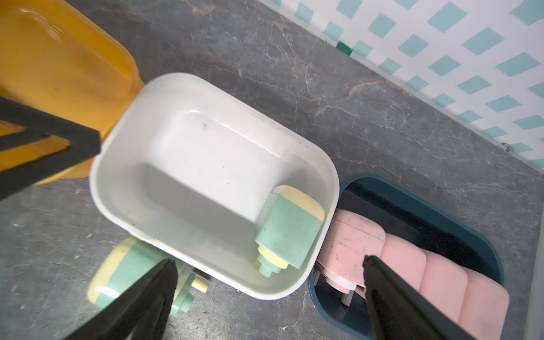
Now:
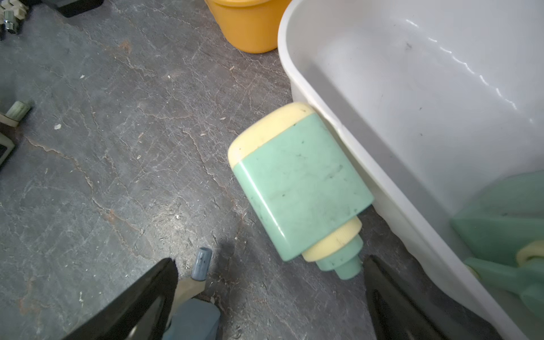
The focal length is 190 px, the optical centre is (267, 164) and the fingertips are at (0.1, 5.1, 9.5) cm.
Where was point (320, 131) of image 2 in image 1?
[138, 257]
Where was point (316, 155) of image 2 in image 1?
[140, 272]
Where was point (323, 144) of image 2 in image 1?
[142, 263]
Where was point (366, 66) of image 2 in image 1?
[183, 149]
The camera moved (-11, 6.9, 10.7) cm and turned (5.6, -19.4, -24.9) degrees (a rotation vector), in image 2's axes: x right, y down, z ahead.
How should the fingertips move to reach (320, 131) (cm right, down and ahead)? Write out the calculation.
Same point in image 1: (138, 257)
Lens distortion: small
Corrected for the turn = (138, 257) rotated by (-5.6, 19.4, 24.9) degrees = (187, 219)
Shift in x = 187 - 320 = -133 px
Pixels from centre = 187 - 267 = -80 px
Depth = (focal length * move right - pixels from centre * move ahead) / shift = (190 * (-11) - (-80) * 10.7) / (-133) = (-2090 - (-856)) / (-133) = -1234 / (-133) = 9.3 cm
Right of the camera = (x - centre x) * depth / focal length = (320 - 267) * 9.3 / 190 = 2.6 cm
Down from the camera = (y - centre y) * depth / focal length = (131 - 164) * 9.3 / 190 = -1.6 cm
From the fingertips = (right, down, depth) - fingertips = (2.6, -1.6, 9.3) - (0.1, 5.1, 9.5) = (2.5, -6.7, -0.2) cm
If I closed now, would that point be between the fingertips? no
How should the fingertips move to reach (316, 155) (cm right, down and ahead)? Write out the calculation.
Same point in image 1: (140, 272)
Lens distortion: small
Corrected for the turn = (140, 272) rotated by (-5.6, 19.4, 24.9) degrees = (183, 232)
Shift in x = 183 - 316 = -133 px
Pixels from centre = 183 - 267 = -84 px
Depth = (focal length * move right - pixels from centre * move ahead) / shift = (190 * (-11) - (-84) * 10.7) / (-133) = (-2090 - (-898.8)) / (-133) = -1191.2 / (-133) = 9.0 cm
Right of the camera = (x - centre x) * depth / focal length = (316 - 267) * 9.0 / 190 = 2.3 cm
Down from the camera = (y - centre y) * depth / focal length = (155 - 164) * 9.0 / 190 = -0.4 cm
From the fingertips = (right, down, depth) - fingertips = (2.3, -0.4, 9.0) - (0.1, 5.1, 9.5) = (2.2, -5.5, -0.5) cm
If I closed now, would that point be between the fingertips? no
